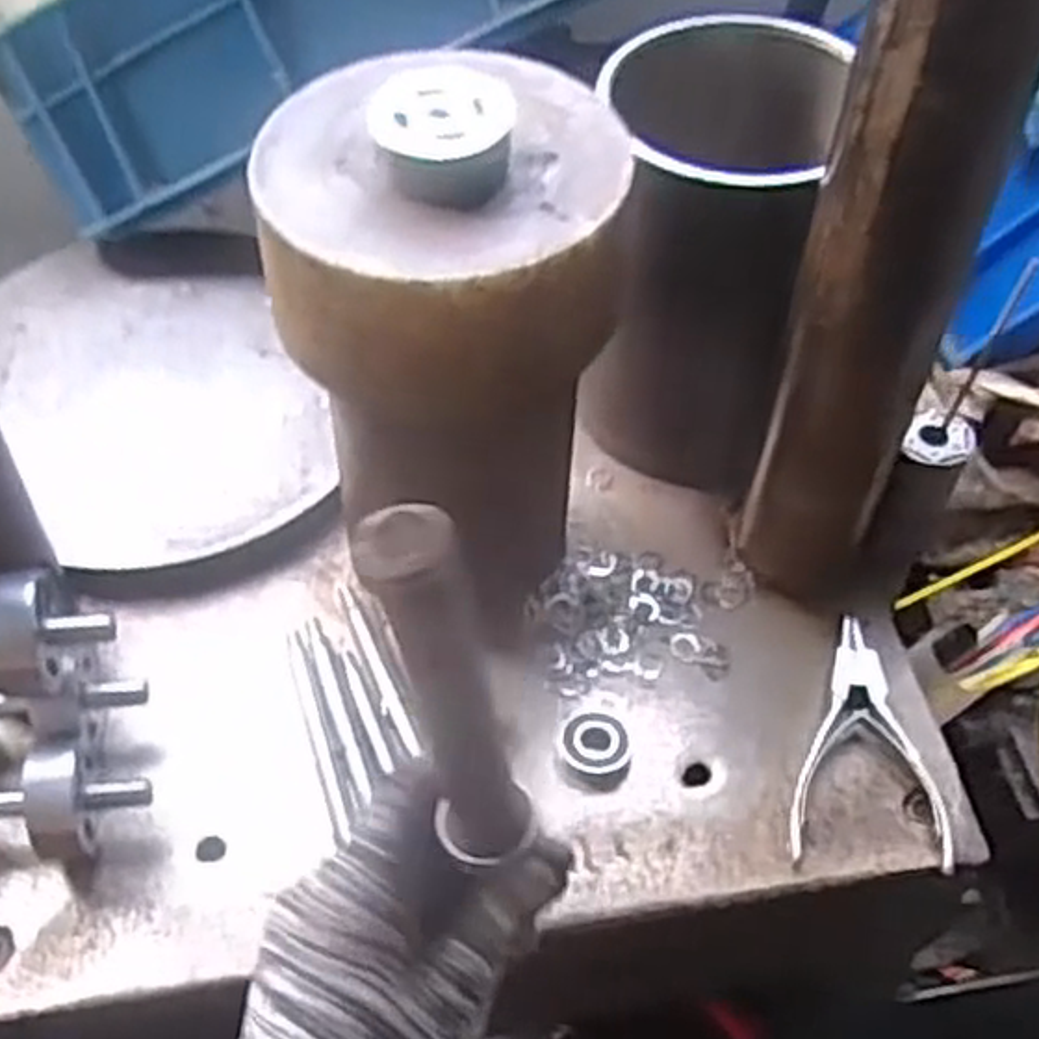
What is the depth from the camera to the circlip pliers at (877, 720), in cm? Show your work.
Edge pixels: (846, 617), (950, 874)
True size across the view ≈ 12.9 cm
Size in pixels = √((950 - 846)² + (874 - 617)²) = 277 px
Focal length ≈ 1260 px
Depth = focal length × true size / size in pixels = 1260 × 12.9 / 277 = 58.7 cm
